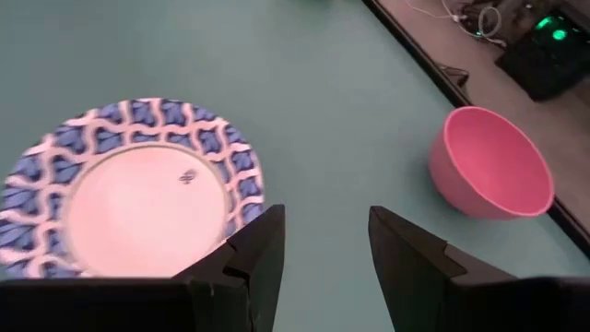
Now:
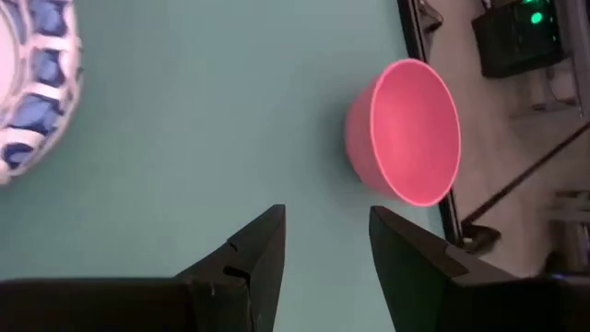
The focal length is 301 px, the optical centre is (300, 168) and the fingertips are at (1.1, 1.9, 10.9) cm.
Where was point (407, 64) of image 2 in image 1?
[460, 111]
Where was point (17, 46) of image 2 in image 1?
[224, 185]
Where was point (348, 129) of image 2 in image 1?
[434, 172]
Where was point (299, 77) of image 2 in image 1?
[381, 148]
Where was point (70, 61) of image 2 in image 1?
[260, 179]
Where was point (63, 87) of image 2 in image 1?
[261, 194]
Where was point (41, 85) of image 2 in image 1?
[251, 197]
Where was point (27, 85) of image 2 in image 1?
[241, 201]
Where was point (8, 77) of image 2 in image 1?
[221, 206]
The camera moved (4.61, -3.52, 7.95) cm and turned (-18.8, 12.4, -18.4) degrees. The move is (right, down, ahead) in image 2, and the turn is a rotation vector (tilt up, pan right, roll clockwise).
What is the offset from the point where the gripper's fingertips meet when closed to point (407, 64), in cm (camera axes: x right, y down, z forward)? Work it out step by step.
In image 1: (460, 111)
Lens distortion: small, but the parallax is too slight for a reliable depth
Depth by eye ≈ 31.0 cm
Right of the camera ≈ 11.1 cm
Down from the camera ≈ -10.9 cm
Offset = (right, down, depth) − fingertips = (11.1, -10.9, 31.0) − (1.1, 1.9, 10.9) = (10.0, -12.8, 20.1) cm
Between the fingers? no
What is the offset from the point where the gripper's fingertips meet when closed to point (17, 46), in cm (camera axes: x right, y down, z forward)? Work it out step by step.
In image 1: (224, 185)
Lens distortion: small
Corrected for the turn = (224, 185) rotated by (18.8, -12.4, 18.4) degrees = (159, 42)
Parallax in x = 159 − 17 = 142 px
Pixels from centre = 159 − 300 = -141 px
Depth = (focal length × move right − pixels from centre × move ahead) / parallax = (301 × 4.61 − (-141) × 7.95) / 142 = (1387.61 − (-1120.95)) / 142 = 2508.56 / 142 = 17.7 cm
Right of the camera ≈ -16.8 cm
Down from the camera ≈ -7.3 cm
Offset = (right, down, depth) − fingertips = (-16.8, -7.3, 17.7) − (1.1, 1.9, 10.9) = (-17.9, -9.2, 6.8) cm
Between the fingers? no
